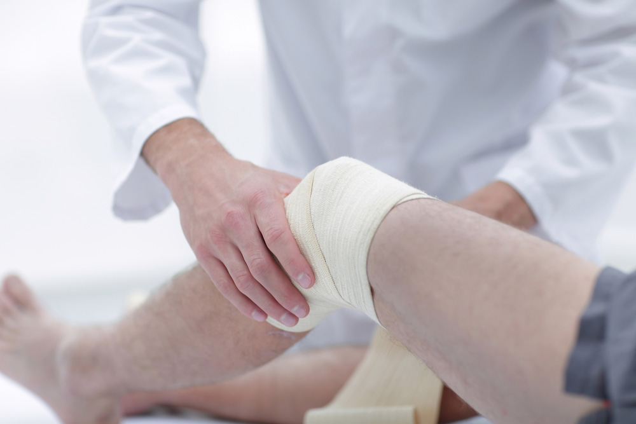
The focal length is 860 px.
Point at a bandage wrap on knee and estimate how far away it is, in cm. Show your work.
Location: (340, 232)
Opposite edges: (310, 329), (357, 160)
Size in pixels = √((357 − 310)² + (329 − 160)²) = 175 px
Actual size ≈ 17.0 cm
Depth = focal length × actual size / size in pixels = 860 × 17.0 / 175 = 83.5 cm
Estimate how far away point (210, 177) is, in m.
0.927
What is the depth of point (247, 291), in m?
0.876
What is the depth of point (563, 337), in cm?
66.3
